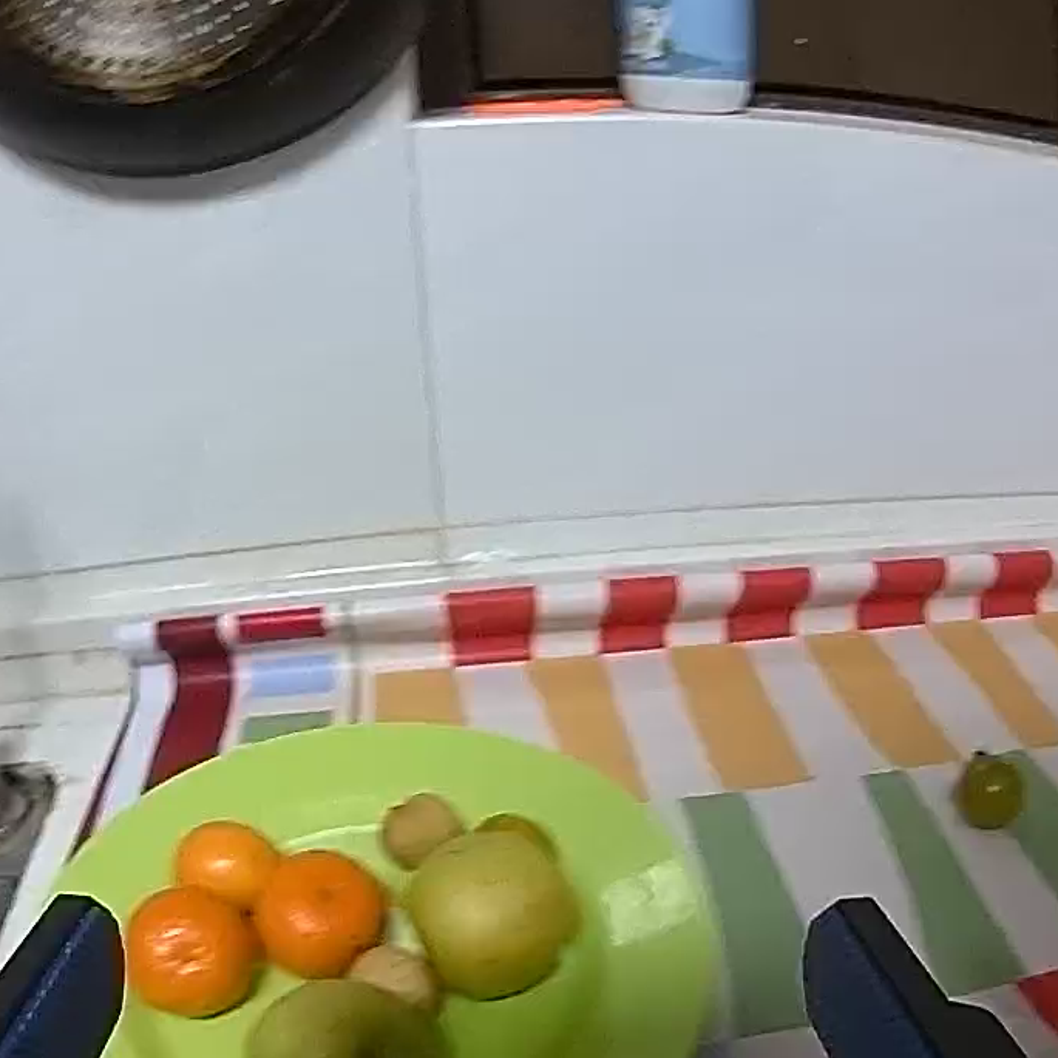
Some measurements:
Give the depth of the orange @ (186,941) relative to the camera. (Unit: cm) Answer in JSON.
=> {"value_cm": 26.1}
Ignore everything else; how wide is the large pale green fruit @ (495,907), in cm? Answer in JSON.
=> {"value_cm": 4.5}
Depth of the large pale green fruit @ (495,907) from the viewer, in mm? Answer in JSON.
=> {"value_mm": 259}
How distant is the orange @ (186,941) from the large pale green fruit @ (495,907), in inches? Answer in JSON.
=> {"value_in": 3.6}
